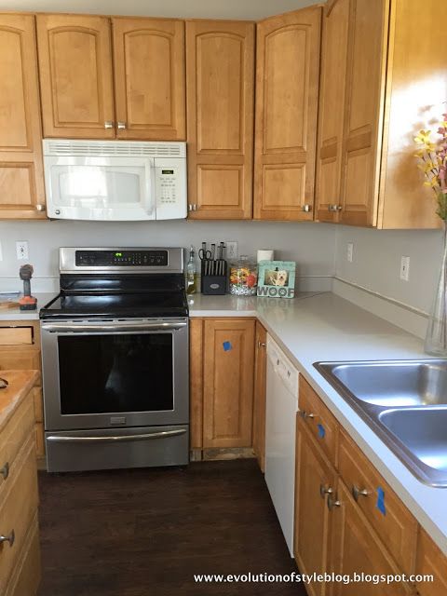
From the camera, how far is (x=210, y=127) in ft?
8.95

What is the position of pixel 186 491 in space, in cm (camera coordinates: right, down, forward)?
(-19, 97, 254)

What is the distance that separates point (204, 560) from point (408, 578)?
1.27 metres

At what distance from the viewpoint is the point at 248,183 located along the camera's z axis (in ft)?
9.20

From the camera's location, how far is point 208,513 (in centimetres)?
236

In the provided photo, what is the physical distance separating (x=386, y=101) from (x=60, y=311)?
176 centimetres

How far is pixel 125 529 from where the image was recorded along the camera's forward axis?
7.36 ft

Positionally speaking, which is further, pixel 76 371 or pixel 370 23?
pixel 76 371

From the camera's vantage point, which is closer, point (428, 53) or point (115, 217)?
point (428, 53)

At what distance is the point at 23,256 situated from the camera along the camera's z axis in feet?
10.0

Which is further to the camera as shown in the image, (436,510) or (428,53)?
(428,53)

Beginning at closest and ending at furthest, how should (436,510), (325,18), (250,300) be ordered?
(436,510) → (325,18) → (250,300)

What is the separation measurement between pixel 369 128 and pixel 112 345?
1.60 meters

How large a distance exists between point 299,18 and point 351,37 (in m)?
0.61

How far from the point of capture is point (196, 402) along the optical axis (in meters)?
2.74

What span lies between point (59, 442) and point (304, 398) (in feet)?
4.94

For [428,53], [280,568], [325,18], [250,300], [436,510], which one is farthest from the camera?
[250,300]

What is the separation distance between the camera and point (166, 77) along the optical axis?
2.65 meters

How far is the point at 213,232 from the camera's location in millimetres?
3162

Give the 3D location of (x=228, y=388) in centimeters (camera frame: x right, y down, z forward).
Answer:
(3, 49, 275)

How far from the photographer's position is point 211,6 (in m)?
2.89

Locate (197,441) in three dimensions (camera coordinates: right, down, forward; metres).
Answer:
(-0.14, 0.79, 2.79)

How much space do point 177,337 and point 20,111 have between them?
1423 millimetres
